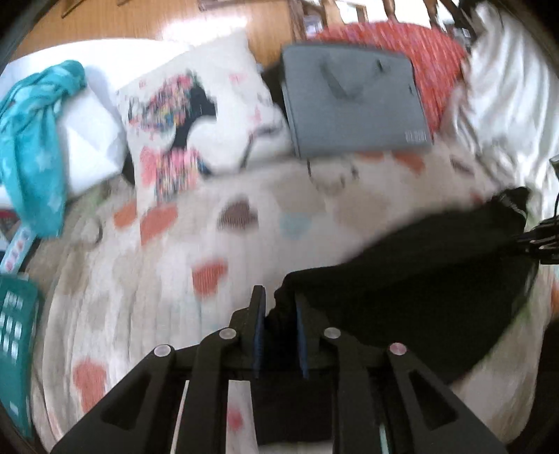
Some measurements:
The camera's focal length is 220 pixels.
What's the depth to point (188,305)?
24.9cm

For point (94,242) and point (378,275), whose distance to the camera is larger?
point (94,242)

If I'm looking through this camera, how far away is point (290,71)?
33.9cm

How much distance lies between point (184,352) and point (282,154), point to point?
42.5cm

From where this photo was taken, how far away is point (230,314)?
23.7cm

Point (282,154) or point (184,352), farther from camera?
point (282,154)

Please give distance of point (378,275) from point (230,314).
18.1cm

